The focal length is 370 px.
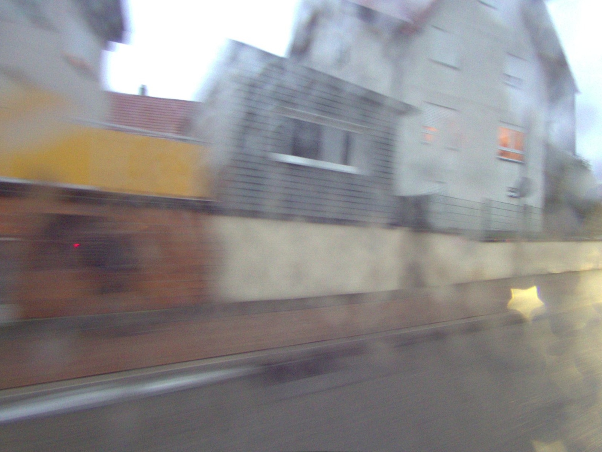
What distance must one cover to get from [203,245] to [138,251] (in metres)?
1.79

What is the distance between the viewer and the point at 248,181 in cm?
681

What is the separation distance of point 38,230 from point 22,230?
20 cm

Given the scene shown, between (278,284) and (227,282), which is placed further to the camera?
(278,284)

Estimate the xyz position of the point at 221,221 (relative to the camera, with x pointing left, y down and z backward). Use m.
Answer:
(1.38, -0.07, -6.52)

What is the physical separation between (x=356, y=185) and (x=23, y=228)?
18.4ft

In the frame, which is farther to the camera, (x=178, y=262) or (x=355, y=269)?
(x=355, y=269)

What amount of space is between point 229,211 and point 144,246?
2095 millimetres

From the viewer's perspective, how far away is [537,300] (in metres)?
7.19

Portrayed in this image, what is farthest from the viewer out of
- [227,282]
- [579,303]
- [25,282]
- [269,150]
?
[579,303]

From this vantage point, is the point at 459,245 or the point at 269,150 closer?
the point at 269,150

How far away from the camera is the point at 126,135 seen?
5998 mm

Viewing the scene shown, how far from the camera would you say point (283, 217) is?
7022 millimetres

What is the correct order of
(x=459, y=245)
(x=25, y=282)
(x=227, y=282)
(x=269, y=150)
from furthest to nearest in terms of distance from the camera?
(x=459, y=245) > (x=269, y=150) > (x=227, y=282) > (x=25, y=282)

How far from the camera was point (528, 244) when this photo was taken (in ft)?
37.7

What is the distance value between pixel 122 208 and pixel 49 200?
157cm

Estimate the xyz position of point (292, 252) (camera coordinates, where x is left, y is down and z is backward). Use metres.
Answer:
(0.16, 0.48, -7.10)

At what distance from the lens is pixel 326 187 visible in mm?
7490

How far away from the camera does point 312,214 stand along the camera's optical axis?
287 inches

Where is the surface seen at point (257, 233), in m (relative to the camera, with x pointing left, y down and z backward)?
(0.79, 0.13, -6.82)

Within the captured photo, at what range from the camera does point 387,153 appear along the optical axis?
8.19m

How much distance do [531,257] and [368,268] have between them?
7050 mm

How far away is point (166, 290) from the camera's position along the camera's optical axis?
6.07 meters
